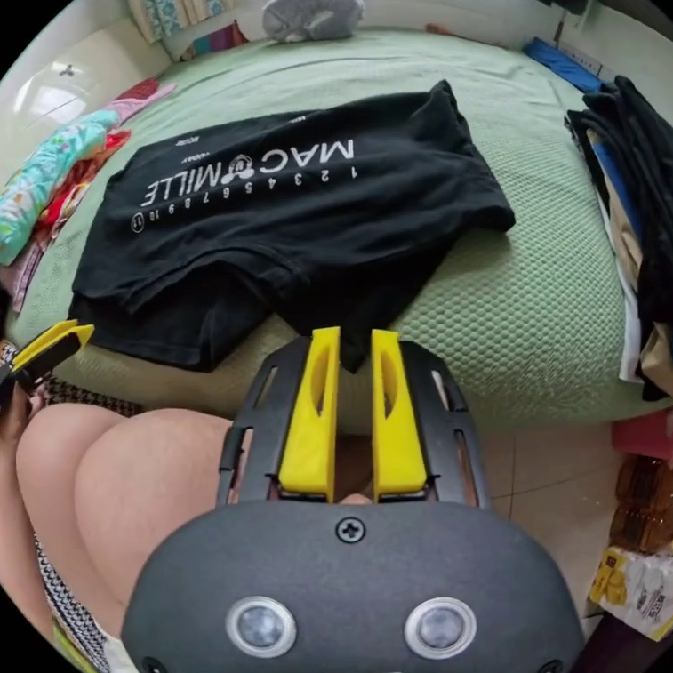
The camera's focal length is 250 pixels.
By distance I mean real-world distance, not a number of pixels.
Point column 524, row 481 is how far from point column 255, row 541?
28.5 in
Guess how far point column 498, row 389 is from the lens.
6.0 in
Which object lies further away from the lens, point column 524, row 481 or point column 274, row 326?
Point column 524, row 481
